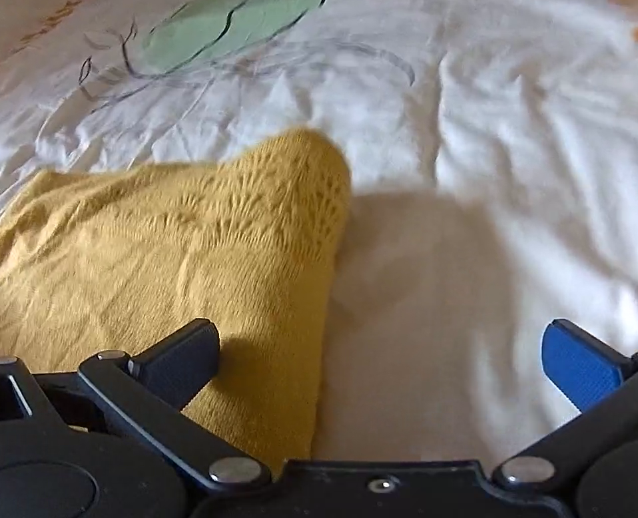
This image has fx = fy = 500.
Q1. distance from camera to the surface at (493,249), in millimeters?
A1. It's 195 millimeters away.

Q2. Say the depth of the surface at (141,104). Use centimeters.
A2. It's about 38.9 centimeters away.

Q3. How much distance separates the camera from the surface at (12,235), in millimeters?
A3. I'd estimate 243 millimeters.

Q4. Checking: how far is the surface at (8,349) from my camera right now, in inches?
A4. Somewhere near 6.9 inches.

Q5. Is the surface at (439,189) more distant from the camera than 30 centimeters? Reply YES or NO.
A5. NO

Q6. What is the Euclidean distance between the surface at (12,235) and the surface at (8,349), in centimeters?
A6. Best guess: 9.4 centimeters.

